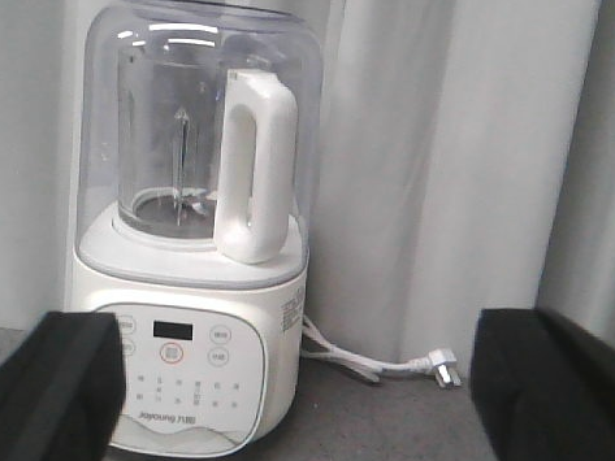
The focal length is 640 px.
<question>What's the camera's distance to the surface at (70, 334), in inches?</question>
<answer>Around 3.9 in.</answer>
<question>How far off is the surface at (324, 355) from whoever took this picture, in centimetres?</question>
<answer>71.1 cm, roughly.</answer>
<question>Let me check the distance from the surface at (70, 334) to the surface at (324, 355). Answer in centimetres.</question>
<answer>Roughly 62.6 cm.</answer>
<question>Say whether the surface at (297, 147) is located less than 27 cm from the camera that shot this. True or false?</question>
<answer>false</answer>
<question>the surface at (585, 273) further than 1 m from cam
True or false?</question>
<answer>false</answer>
